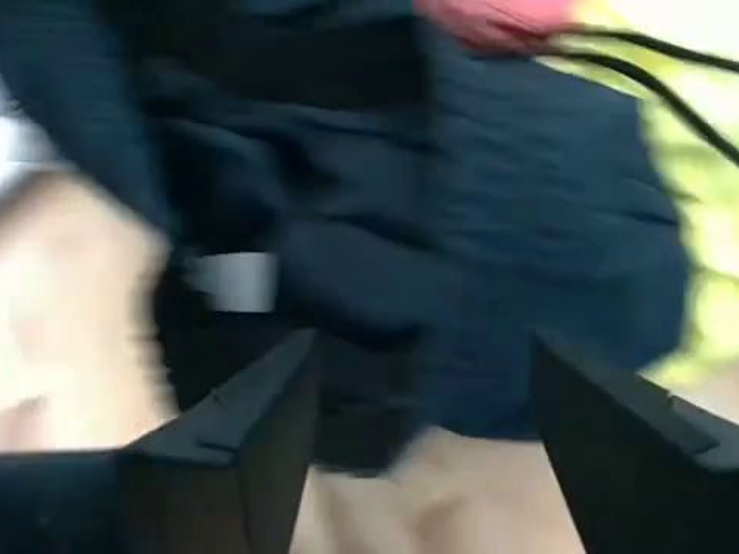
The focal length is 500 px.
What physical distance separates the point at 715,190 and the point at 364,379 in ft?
0.732

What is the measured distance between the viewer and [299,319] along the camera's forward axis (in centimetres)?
25.1

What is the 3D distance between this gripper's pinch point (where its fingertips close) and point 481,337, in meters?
0.127

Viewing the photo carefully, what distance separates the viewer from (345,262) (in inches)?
9.71

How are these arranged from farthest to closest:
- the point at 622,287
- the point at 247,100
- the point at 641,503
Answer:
the point at 247,100 > the point at 622,287 > the point at 641,503

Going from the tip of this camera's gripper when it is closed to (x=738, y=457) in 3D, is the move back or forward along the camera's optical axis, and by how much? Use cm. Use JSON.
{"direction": "back", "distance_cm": 5.1}

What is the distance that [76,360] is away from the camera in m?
0.324

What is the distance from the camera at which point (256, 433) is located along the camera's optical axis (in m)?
0.064

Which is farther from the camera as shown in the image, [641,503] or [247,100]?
[247,100]

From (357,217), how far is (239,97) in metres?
0.112

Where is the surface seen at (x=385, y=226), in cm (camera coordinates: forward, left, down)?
(25.1, -0.8, -2.5)

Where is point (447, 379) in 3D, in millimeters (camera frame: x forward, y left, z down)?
(231, -36, 47)

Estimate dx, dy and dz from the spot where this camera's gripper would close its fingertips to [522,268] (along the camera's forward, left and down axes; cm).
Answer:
(12.1, -5.7, -2.2)

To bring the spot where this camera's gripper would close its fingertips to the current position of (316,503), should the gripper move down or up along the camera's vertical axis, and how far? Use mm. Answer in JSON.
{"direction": "down", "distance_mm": 104}

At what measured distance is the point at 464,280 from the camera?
23.2cm

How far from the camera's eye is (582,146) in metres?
0.243

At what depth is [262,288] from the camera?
0.256 metres

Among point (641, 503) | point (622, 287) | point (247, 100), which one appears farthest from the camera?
point (247, 100)

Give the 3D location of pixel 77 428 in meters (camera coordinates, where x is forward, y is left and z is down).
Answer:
(0.308, 0.178, 0.093)

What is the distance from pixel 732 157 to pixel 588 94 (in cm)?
9.5

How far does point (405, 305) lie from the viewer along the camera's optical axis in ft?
0.773

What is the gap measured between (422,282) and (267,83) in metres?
0.154

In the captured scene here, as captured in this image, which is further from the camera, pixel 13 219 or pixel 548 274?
pixel 13 219

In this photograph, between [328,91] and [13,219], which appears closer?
[328,91]

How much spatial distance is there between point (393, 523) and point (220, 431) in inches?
8.87

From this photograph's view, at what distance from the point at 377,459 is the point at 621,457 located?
0.553 ft

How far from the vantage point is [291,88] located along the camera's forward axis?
290 mm
